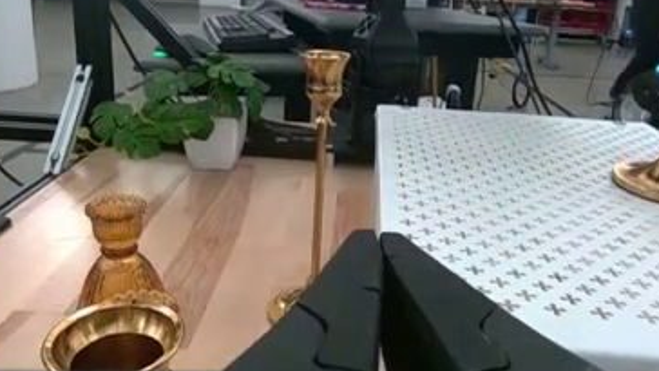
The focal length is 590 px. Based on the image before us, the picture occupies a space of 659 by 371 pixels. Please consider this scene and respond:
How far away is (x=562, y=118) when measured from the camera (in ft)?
1.522

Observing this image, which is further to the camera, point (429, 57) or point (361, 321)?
point (429, 57)

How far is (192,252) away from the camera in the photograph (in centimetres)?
51.0

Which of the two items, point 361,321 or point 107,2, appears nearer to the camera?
point 361,321

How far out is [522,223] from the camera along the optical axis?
0.277 meters

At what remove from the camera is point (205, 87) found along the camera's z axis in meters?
0.684

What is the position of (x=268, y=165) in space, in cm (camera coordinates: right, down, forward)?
(-7.5, -2.6, 72.6)

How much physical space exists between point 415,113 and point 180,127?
0.301 metres

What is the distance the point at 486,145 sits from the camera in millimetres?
386

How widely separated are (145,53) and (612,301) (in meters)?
0.680

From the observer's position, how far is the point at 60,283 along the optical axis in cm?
45.2

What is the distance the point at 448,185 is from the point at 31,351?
11.10 inches

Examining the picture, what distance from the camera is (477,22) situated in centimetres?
113.6

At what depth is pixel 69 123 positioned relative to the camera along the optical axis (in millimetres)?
688

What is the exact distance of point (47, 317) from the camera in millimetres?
410

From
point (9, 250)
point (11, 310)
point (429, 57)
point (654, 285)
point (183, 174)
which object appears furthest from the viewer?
point (429, 57)

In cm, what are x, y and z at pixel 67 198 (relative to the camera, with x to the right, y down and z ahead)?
(-26.9, 1.2, 59.8)

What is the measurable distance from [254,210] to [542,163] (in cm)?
31.7

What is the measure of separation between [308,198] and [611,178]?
1.144 ft

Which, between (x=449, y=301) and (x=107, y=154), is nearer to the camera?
(x=449, y=301)

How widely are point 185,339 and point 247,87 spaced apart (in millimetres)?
355

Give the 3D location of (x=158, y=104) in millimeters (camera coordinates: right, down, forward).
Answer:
(-193, -92, 653)

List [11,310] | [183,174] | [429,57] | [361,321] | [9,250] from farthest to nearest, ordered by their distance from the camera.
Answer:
[429,57] → [183,174] → [9,250] → [11,310] → [361,321]
